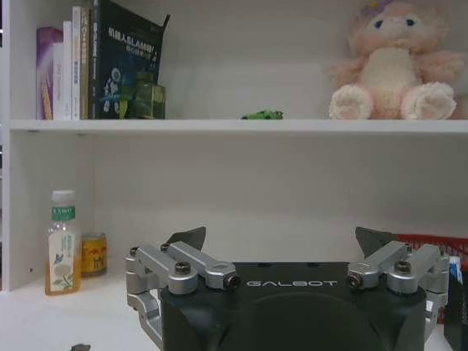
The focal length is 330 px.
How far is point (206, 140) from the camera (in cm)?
81.6
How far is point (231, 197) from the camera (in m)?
0.807
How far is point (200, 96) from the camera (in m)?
0.821
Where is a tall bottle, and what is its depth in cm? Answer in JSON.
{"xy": [63, 264], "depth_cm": 64.5}
